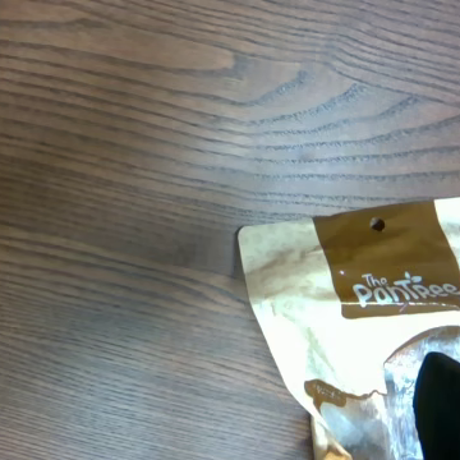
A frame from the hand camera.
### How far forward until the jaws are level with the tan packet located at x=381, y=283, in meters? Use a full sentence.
The forward distance from the fingertips along the gripper's pointing direction to the tan packet located at x=381, y=283 is 0.110 m.

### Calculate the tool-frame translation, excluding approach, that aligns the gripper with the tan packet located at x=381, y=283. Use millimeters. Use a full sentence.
To line the gripper up with the tan packet located at x=381, y=283 in its own frame, it should move 107 mm to the right and 46 mm down.

